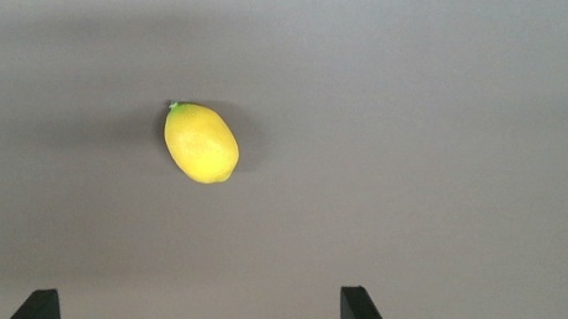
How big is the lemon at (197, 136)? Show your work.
Real span ≈ 8.8 cm
Opposite edges: (181, 102), (220, 182)
Apparent span = sqrt((220 - 181)^2 + (182 - 102)^2) = 89 px
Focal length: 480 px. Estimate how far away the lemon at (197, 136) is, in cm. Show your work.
Distance from the camera = focal length * real span / apparent span = 480 * 8.8 / 89 = 47.5 cm
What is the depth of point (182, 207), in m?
0.525
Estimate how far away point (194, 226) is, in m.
0.531
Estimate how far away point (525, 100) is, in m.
0.499
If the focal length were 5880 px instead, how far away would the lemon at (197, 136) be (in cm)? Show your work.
Distance from the camera = focal length * real span / apparent span = 5880 * 8.8 / 89 = 581.4 cm
